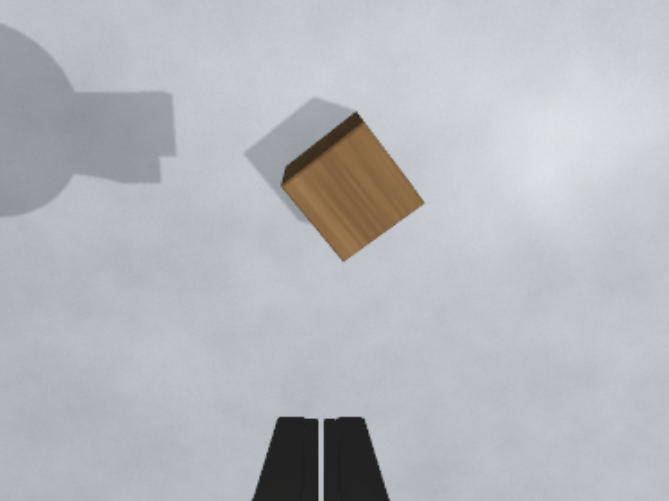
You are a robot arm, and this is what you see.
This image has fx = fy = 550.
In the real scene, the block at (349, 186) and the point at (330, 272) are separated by 0.06 m, point to point.
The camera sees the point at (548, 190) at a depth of 0.22 m.
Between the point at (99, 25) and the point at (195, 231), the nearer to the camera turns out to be the point at (99, 25).
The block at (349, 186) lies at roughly 0.18 m from the camera.
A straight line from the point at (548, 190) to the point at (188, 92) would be 0.15 m long.
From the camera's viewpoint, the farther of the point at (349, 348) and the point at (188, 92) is the point at (349, 348).
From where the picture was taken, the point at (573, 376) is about 0.25 m away.
